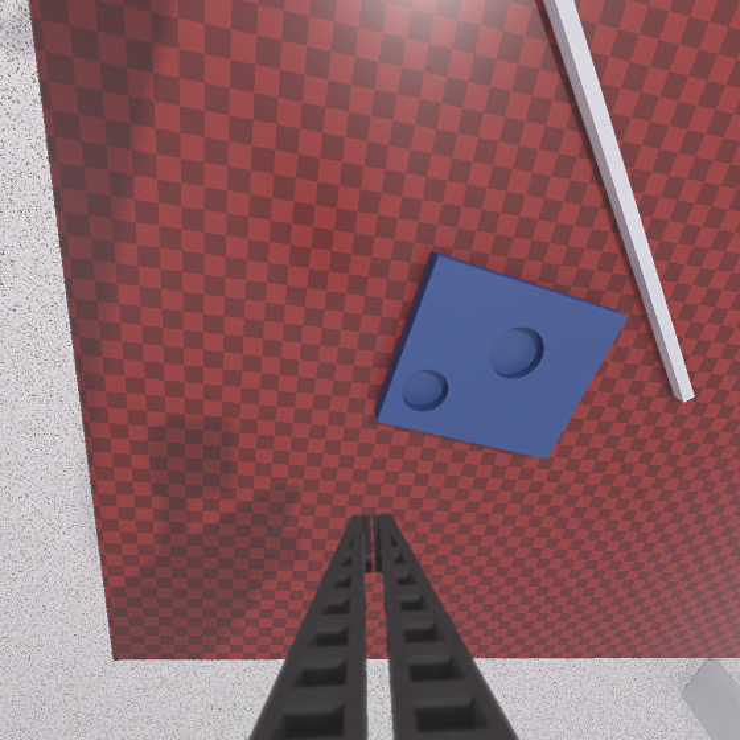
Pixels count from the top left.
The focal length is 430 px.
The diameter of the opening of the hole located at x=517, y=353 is 3.6 cm.
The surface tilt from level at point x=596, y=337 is 0 deg.
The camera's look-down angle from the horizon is 64 deg.
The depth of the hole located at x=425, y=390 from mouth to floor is 0.9 cm.
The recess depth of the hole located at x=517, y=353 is 0.8 cm.
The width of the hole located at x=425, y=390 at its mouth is 3.1 cm.
